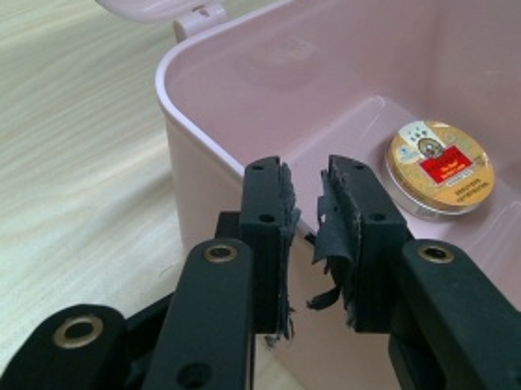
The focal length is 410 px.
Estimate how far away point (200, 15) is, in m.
0.15
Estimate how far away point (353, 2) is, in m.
0.21
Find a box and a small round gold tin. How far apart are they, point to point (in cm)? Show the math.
Box: at (443, 36), depth ≈ 26.8 cm
Small round gold tin: at (439, 180), depth ≈ 25.8 cm
Gap across the image ≈ 9.6 cm
Depth gap = 26.8 - 25.8 = 1.0 cm
Total distance = sqrt(gap across the image^2 + depth gap^2) = sqrt(9.6^2 + 1.0^2) = 9.7 cm
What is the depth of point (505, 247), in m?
0.26
